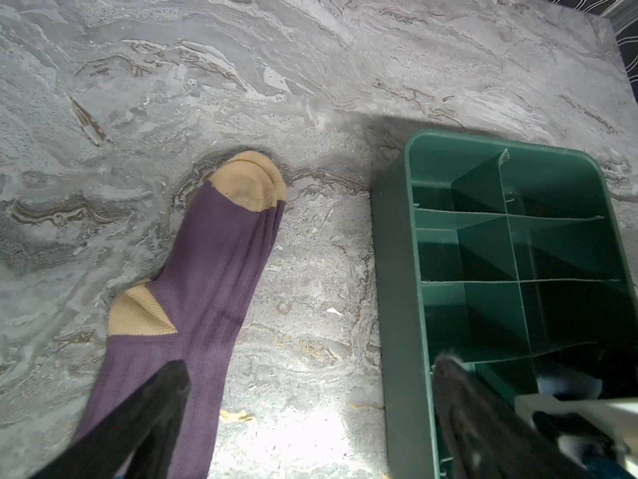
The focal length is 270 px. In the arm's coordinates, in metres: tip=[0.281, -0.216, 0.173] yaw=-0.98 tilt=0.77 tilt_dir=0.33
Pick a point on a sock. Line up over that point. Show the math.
Sock: pixel (176, 316)
Spot straight below the gripper: (268, 334)
Offset right in the picture ≈ -0.078 m
Offset up in the picture ≈ 0.017 m
Picture right, in the arm's axes = (cos(yaw), sin(yaw)) = (cos(-0.98), sin(-0.98)) = (0.557, -0.830)
Picture up, in the arm's axes = (-sin(yaw), cos(yaw)) = (0.830, 0.557)
Move = offset right · picture right + offset up · picture up = -0.078 · (0.557, -0.830) + 0.017 · (0.830, 0.557) = (-0.029, 0.074) m
New position = tip + move = (0.281, -0.216) + (-0.029, 0.074) = (0.252, -0.142) m
Length of the move = √((-0.029)² + 0.074²) = 0.079 m
Lined up to begin with (within 0.02 m)? 0.079 ≥ 0.02, so no
